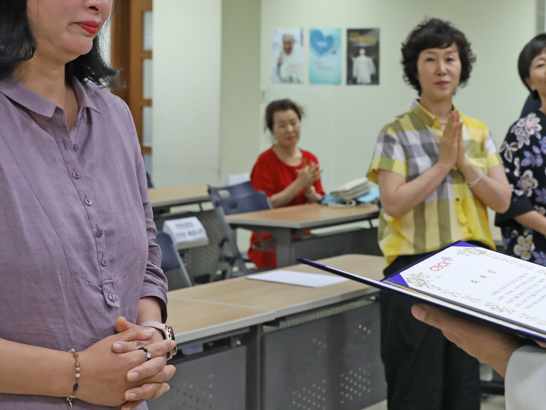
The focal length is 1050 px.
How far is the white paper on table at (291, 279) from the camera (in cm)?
417.6
